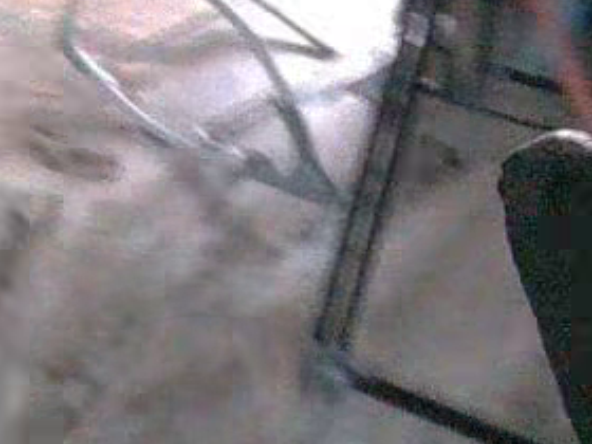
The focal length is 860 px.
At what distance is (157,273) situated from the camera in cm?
111.6

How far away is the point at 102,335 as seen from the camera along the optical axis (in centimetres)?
103.1

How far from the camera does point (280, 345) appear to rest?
1.051m

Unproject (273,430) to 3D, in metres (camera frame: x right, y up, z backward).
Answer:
(-0.027, -0.224, -0.965)

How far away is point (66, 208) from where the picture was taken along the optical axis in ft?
3.913

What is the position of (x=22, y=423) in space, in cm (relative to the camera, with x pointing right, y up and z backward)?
(-29.8, -22.1, -93.0)

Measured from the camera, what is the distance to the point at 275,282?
44.41 inches

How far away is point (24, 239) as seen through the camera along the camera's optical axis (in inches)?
44.76

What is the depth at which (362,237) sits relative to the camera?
92.3 centimetres

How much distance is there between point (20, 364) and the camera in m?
0.986

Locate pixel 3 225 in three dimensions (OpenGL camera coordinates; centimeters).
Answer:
(-40.4, -0.6, -115.4)

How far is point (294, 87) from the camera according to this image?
1154mm
